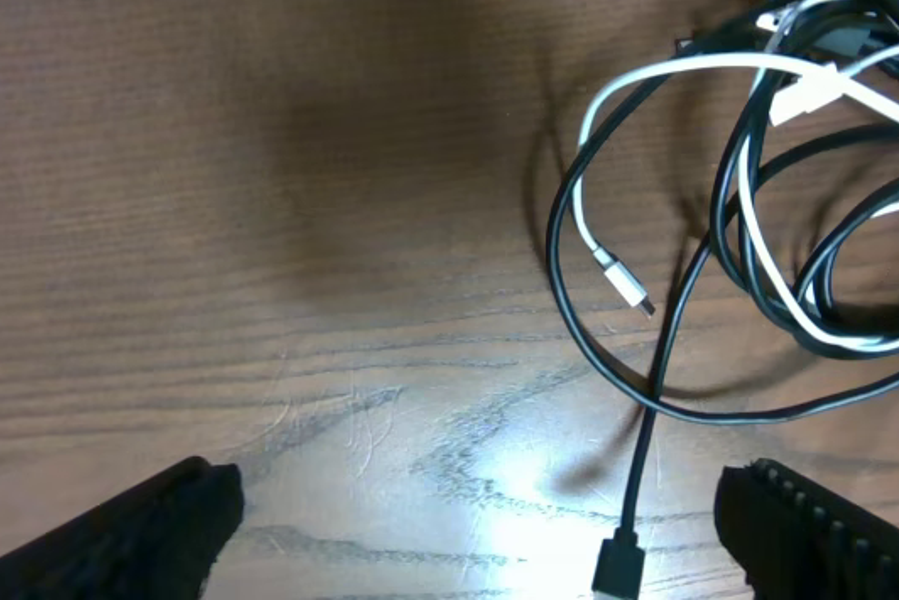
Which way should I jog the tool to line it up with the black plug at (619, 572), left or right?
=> Right
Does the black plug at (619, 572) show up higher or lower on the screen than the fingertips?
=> Lower
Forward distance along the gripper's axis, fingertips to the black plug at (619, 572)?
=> Around 6.7 centimetres
